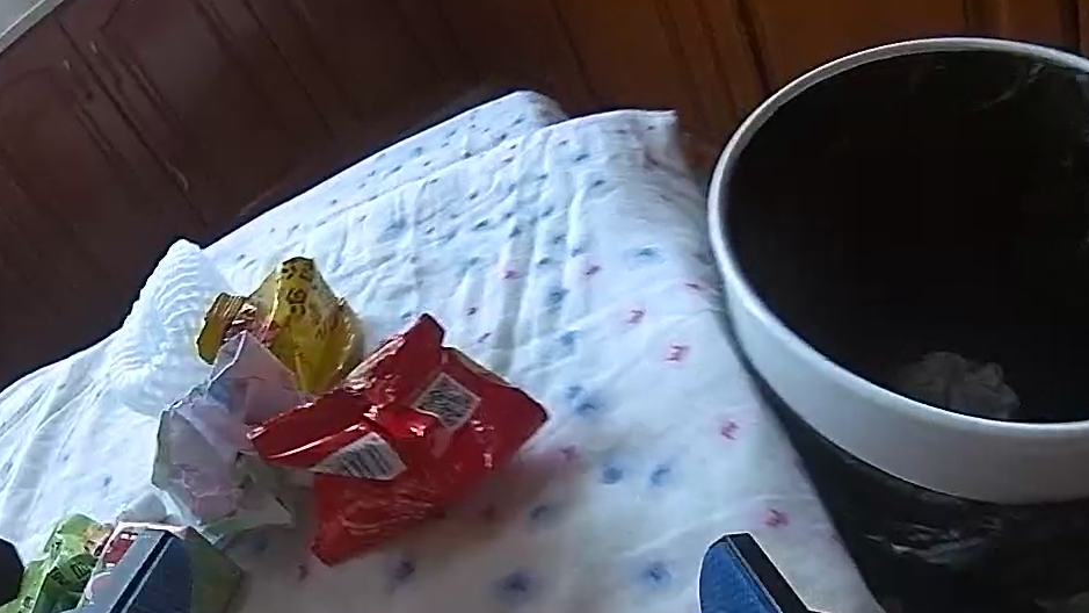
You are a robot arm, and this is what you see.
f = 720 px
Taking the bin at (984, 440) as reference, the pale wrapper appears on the left side in the photo.
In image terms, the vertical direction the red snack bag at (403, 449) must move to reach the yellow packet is up.
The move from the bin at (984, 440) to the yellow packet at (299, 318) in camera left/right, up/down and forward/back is 17.7 cm to the left, 3.1 cm up and 15.5 cm forward.
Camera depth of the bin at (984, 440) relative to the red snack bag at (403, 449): closer.
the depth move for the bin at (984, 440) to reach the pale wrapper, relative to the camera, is farther
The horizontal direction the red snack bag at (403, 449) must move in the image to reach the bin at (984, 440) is right.
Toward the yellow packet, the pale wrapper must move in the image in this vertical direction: up.
